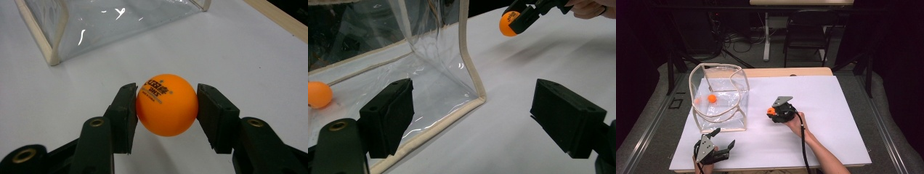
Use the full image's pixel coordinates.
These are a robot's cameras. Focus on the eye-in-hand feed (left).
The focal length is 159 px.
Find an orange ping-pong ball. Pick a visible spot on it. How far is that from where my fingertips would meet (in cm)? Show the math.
Where the fingertips would meet: at (166, 95), depth ≈ 11.2 cm
Orange ping-pong ball: at (167, 104), depth ≈ 7.0 cm
Forward = object depth - fingertip depth = 7.0 - 11.2 = -4.2 cm
Right of the fingertips ≈ -0.3 cm
Down from the fingertips ≈ 0.1 cm
Distance = √(forward² + right² + down²) = √((-4.2)² + (-0.3)² + 0.1²) = 4.2 cm
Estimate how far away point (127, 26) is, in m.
0.22
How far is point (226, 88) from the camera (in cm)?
18.5
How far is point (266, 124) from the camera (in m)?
0.06
